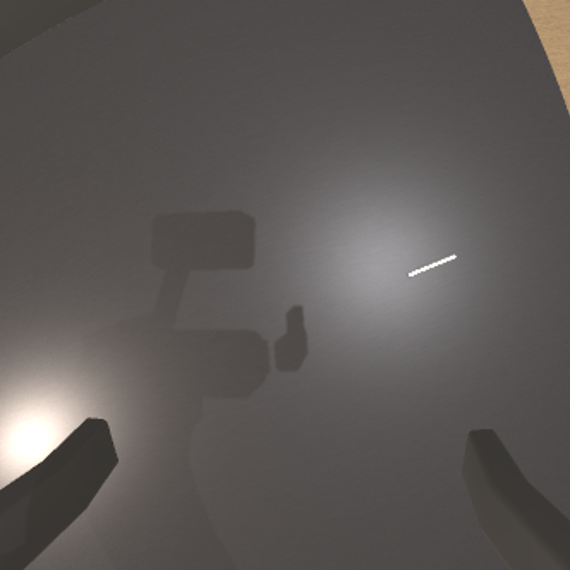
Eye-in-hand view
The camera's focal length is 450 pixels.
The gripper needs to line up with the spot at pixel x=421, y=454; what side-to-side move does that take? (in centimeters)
right: 8.2 centimetres
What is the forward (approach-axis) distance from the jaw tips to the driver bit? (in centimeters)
28.0 centimetres
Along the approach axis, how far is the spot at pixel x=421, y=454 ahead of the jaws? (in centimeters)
24.8 centimetres
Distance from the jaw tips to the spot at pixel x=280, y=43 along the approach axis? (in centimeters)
31.6 centimetres
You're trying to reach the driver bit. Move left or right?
right
